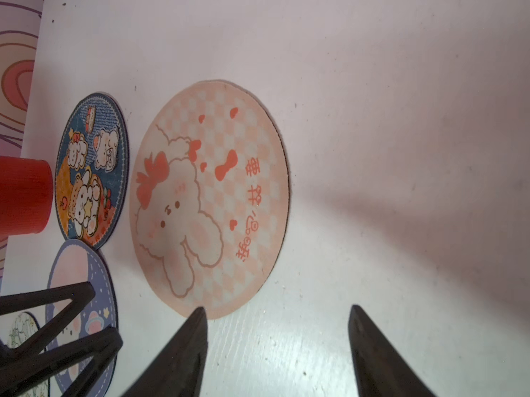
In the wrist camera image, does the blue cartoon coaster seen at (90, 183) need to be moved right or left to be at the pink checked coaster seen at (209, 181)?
right

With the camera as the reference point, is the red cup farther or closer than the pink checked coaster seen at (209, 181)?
farther

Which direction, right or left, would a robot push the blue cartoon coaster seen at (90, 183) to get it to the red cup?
left

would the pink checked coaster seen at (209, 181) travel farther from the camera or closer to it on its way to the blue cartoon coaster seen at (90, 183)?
farther

